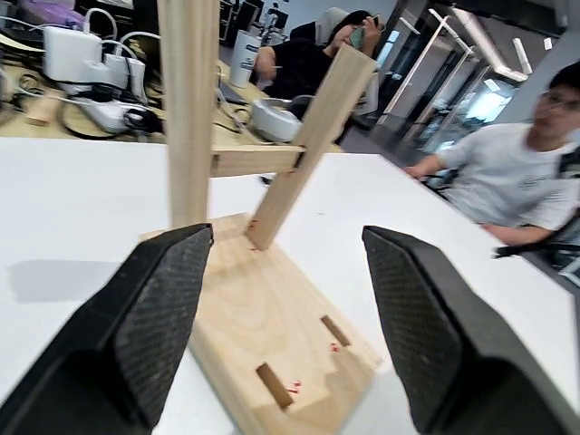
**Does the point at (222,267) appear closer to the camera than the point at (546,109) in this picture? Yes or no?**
Yes

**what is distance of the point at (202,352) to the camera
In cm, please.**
Approximately 21.4cm

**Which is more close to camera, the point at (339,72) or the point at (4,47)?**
The point at (339,72)

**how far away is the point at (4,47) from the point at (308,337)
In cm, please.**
Approximately 74.9cm

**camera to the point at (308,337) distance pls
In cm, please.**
Approximately 24.8cm

